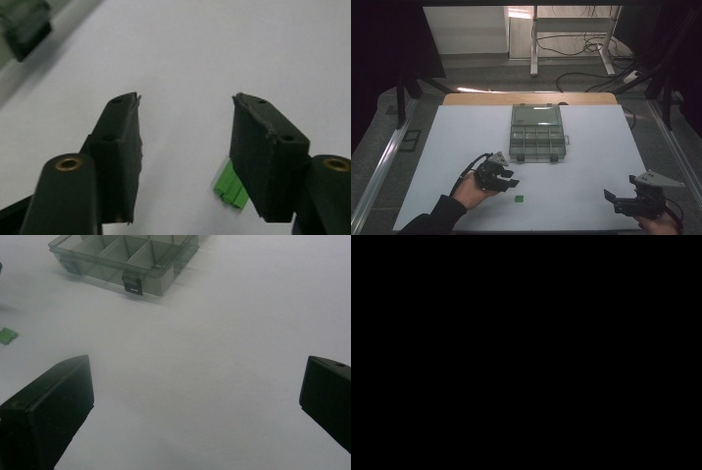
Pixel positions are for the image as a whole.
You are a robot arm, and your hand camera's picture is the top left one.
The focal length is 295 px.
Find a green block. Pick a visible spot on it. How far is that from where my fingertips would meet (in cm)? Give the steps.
Where the fingertips would meet: pixel (182, 131), depth ~ 10.8 cm
Green block: pixel (229, 188), depth ~ 15.7 cm
Ahead = object depth - fingertip depth = 15.7 - 10.8 = 4.9 cm
Right of the fingertips ~ 2.7 cm
Down from the fingertips ~ 2.8 cm
Total distance = sqrt(ahead**2 + right**2 + down**2) = sqrt(4.9**2 + 2.7**2 + 2.8**2) = 6.3 cm
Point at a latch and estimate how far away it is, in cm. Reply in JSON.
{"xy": [27, 35], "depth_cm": 14.3}
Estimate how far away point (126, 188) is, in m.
0.085
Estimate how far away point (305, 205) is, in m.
0.080
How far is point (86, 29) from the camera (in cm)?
17.6
